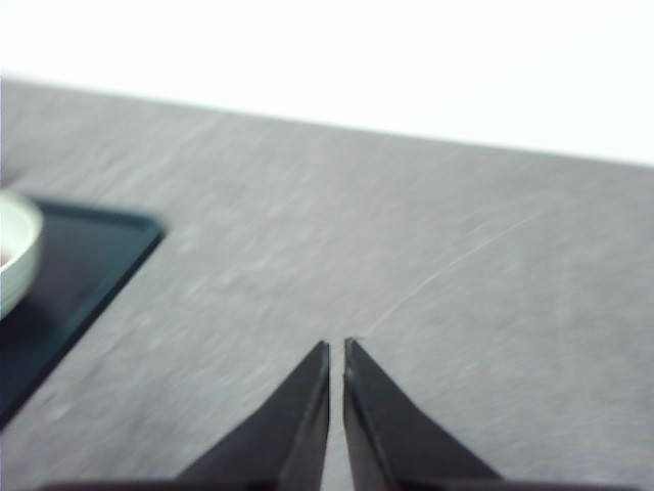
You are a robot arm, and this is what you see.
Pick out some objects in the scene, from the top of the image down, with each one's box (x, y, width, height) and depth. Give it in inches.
1. white bowl: [0, 191, 43, 128]; 12.3 in
2. black tray: [0, 199, 164, 229]; 14.8 in

